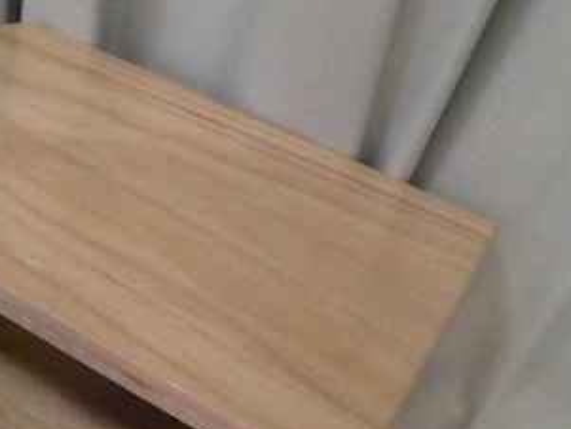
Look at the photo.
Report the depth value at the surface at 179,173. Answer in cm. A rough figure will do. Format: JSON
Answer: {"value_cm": 40}
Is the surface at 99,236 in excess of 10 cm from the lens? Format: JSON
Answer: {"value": true}
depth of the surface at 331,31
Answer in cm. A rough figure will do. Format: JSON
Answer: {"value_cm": 47}
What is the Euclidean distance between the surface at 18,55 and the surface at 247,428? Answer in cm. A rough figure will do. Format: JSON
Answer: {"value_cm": 35}
